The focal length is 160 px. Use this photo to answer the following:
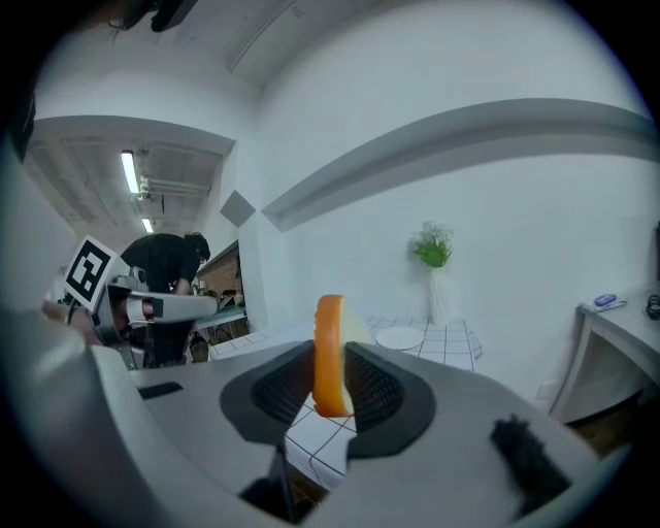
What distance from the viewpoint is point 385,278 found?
0.66 metres

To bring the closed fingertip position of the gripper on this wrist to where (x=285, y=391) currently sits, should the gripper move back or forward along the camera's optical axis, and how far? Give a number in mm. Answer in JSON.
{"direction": "back", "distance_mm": 37}

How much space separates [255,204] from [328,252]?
58.4cm

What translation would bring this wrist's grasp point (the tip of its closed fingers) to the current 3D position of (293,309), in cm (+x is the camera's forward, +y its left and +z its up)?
(93.8, 25.8, -28.3)

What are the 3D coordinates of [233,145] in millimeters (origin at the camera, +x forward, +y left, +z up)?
(944, 776, 922)

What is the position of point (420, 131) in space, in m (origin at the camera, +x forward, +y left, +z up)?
(0.422, -0.325, 0.477)

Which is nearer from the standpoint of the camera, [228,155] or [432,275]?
[432,275]

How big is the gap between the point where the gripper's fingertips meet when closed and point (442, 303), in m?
0.52

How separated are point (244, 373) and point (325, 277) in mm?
803

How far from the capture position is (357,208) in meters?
0.72

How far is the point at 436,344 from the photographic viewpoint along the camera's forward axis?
1.173 ft

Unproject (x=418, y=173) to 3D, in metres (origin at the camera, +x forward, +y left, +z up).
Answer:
(0.534, -0.352, 0.358)

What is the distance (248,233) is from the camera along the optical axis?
102.4cm

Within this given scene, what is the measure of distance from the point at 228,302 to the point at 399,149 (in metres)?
1.69

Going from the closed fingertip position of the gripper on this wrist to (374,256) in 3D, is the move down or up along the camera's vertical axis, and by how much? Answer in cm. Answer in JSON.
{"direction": "up", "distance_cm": 7.8}

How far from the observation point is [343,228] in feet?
2.52

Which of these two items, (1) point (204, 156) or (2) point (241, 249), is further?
(1) point (204, 156)

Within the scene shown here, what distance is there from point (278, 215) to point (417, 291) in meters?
0.98

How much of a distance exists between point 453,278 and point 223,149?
175.4 centimetres

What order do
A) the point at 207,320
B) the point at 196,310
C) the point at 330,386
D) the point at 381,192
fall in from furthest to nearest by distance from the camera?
1. the point at 207,320
2. the point at 381,192
3. the point at 196,310
4. the point at 330,386

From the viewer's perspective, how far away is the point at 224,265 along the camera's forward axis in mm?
1972

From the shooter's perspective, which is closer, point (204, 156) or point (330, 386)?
point (330, 386)

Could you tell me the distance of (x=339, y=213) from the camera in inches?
30.51

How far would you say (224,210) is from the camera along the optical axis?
101.9 centimetres

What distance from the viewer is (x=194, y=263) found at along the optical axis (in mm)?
721

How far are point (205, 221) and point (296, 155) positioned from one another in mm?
2621

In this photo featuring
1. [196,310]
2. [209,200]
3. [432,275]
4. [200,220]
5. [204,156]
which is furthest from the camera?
[200,220]
